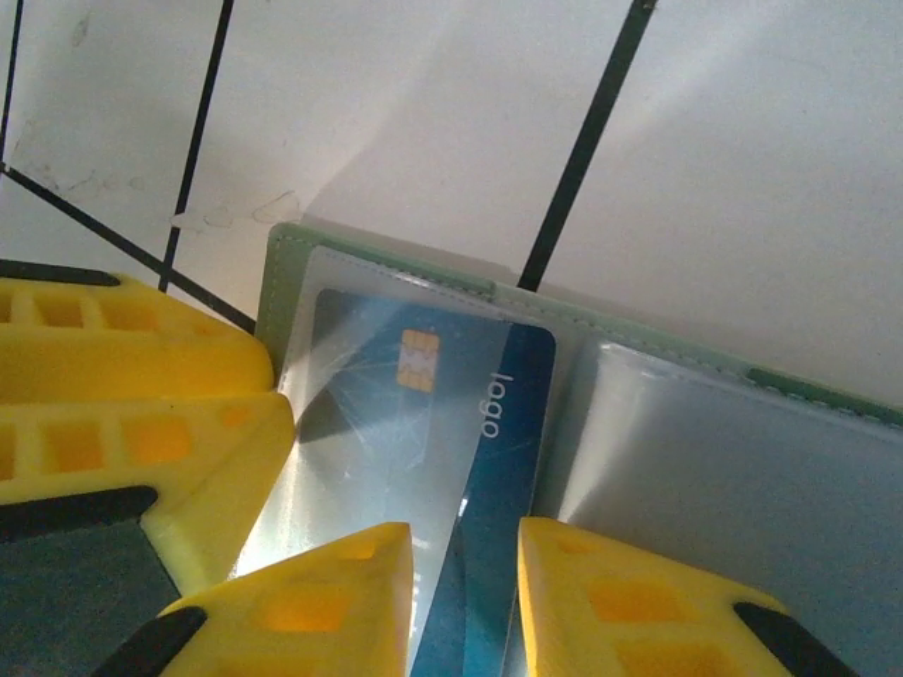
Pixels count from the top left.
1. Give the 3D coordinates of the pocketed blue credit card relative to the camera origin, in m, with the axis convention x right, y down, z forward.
(-0.002, 0.009, 0.103)
